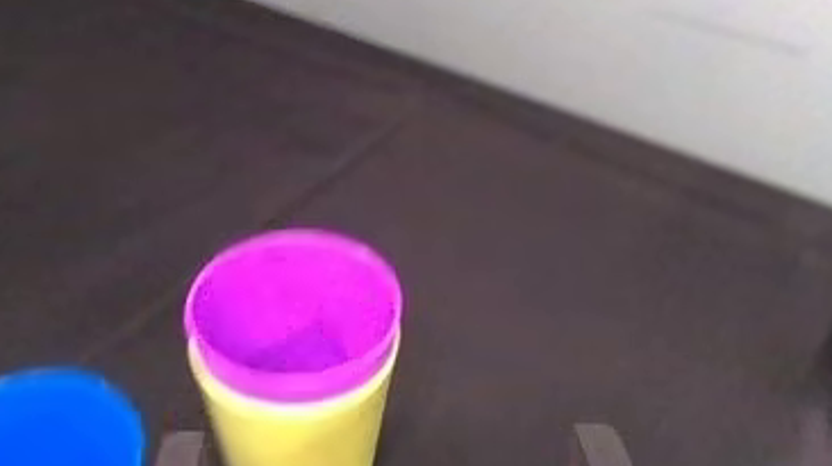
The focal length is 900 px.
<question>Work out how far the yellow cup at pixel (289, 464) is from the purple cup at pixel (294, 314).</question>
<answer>54 mm</answer>
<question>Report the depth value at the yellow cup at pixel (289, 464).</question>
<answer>263 mm</answer>
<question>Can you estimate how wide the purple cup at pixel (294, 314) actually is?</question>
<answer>63 mm</answer>
